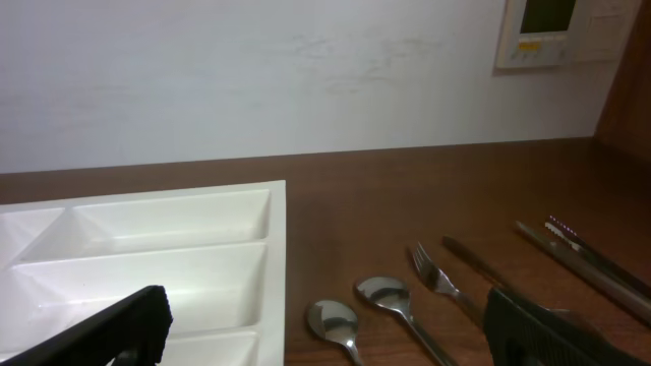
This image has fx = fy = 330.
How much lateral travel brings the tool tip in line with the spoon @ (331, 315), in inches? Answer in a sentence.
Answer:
The side-to-side move that centers the gripper on the spoon @ (331, 315) is 0.3 in right.
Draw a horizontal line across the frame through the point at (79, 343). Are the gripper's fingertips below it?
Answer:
No.
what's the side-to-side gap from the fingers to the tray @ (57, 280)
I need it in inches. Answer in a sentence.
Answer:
Lining my fingers up with the tray @ (57, 280) takes a sideways move of 10.2 in left.
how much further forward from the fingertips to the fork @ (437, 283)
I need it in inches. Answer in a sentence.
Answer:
In the gripper's forward direction, the gap from the tips to the fork @ (437, 283) measures 7.2 in.
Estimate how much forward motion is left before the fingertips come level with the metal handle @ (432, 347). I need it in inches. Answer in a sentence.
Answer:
In the pointing direction, the distance still to close between the jaws and the metal handle @ (432, 347) is 4.5 in.
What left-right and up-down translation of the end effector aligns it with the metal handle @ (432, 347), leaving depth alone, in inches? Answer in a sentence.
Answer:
In its own frame, the gripper should go toward the metal handle @ (432, 347) by 3.5 in right and 6.3 in down.
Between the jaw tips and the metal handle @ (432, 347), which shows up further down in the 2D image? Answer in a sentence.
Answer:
In the 2D image, the metal handle @ (432, 347) appears further down.
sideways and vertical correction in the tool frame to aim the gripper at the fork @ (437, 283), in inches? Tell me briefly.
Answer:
Move 4.4 in right and 6.1 in down.
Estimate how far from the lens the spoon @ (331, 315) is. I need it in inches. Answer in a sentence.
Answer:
In this image, the depth of the spoon @ (331, 315) is roughly 11.7 in.
